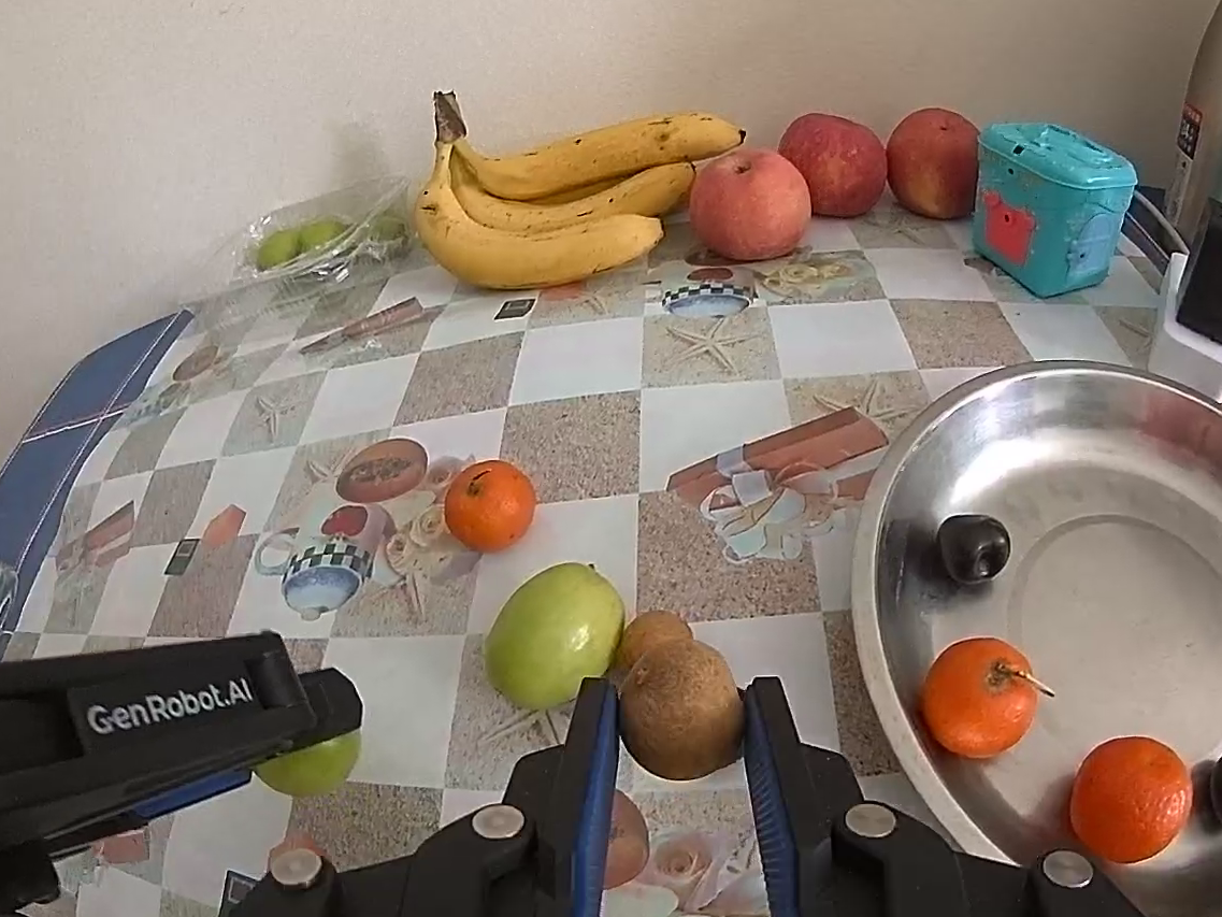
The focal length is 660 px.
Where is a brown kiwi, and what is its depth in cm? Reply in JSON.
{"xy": [683, 720], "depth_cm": 10.8}
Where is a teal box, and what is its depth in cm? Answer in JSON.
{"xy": [1053, 204], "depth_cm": 27.3}
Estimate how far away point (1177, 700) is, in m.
0.178
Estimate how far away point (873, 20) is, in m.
0.352
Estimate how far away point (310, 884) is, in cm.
6.1
